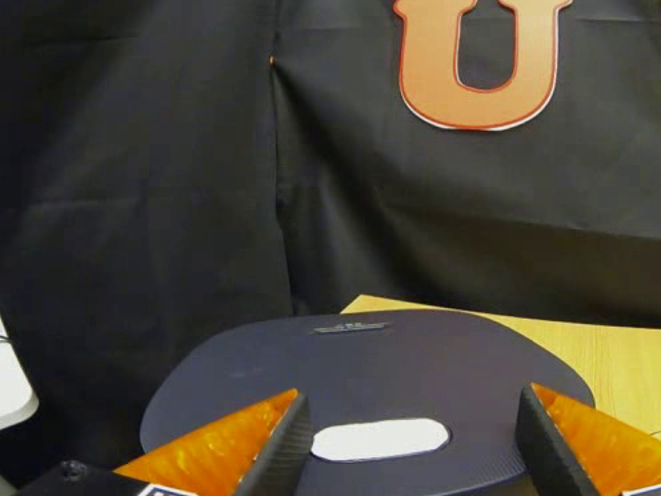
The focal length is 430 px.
### Is the surface at (256, 152) more distant from the camera than 400 millimeters? True or false?
True.

### What distance is the surface at (176, 71) from the camera at? Use mm. A rough figure will do.
731

### From the camera, how far is the surface at (580, 128)? Use mm. A rough figure will do.
532

### Which has the lower depth value, the surface at (539, 288) or the surface at (235, 491)?
surface at (235, 491)

### Looking at this photo, what's the depth of the surface at (564, 75)? Use mm. A rough figure will do.
527

### Estimate the distance between the camera and the surface at (459, 35). Use mm. A rough figure will do.
613

